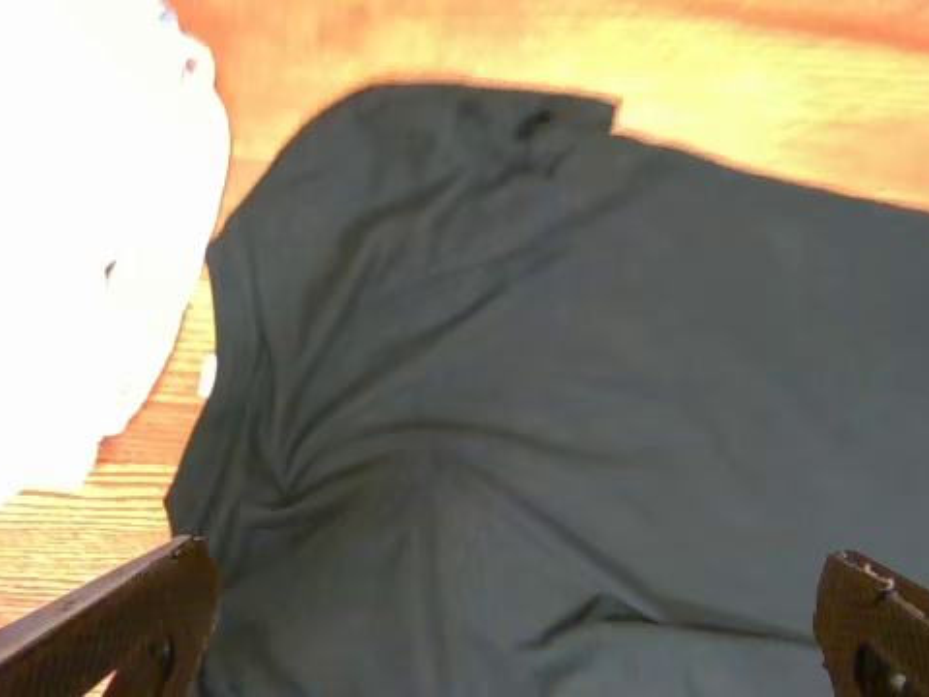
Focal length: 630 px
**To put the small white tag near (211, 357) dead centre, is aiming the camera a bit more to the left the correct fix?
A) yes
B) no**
A

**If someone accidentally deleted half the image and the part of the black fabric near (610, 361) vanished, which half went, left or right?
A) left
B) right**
B

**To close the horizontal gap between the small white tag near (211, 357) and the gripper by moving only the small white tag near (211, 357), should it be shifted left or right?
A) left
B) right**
B

